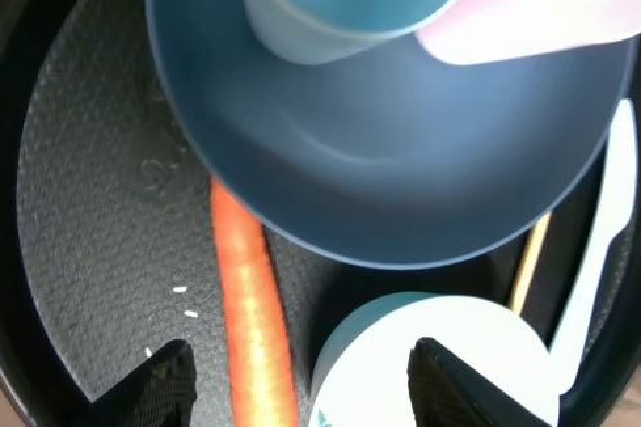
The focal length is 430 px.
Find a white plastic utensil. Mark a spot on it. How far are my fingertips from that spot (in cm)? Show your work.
Where the fingertips would meet: pixel (299, 361), depth ~ 9.5 cm
White plastic utensil: pixel (616, 202), depth ~ 23.9 cm
Forward = object depth - fingertip depth = 23.9 - 9.5 = 14.4 cm
Right of the fingertips ~ 17.9 cm
Down from the fingertips ~ -3.9 cm
Distance = sqrt(forward**2 + right**2 + down**2) = sqrt(14.4**2 + 17.9**2 + (-3.9)**2) = 23.3 cm
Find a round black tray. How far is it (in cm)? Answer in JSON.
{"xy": [59, 76], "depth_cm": 18.3}
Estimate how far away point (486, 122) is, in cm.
21.5
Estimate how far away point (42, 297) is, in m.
0.19
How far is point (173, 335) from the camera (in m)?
0.20
